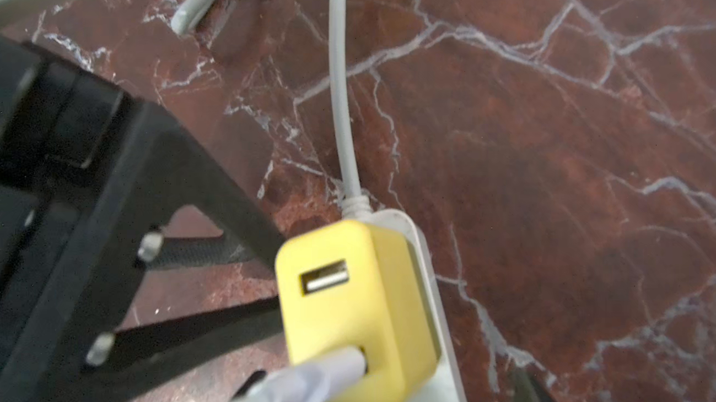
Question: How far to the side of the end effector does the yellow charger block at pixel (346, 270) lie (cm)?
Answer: Left: 1.0 centimetres

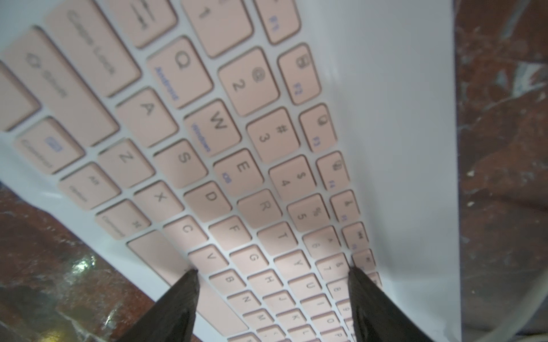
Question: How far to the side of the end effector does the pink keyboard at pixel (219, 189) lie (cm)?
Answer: Left: 2.0 centimetres

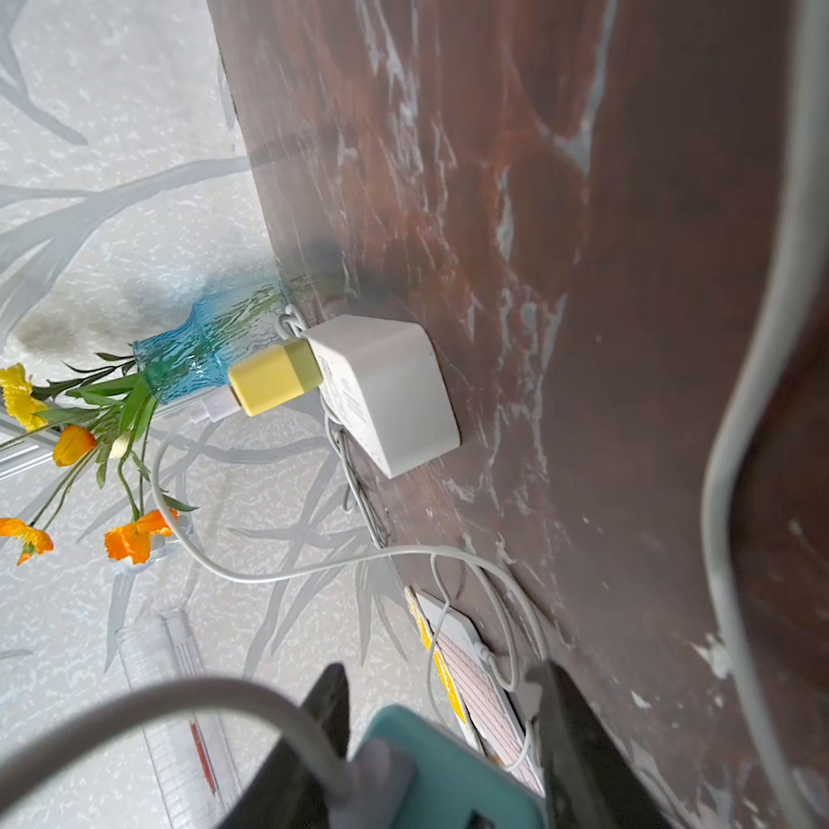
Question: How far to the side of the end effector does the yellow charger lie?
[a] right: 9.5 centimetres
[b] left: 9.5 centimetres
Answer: b

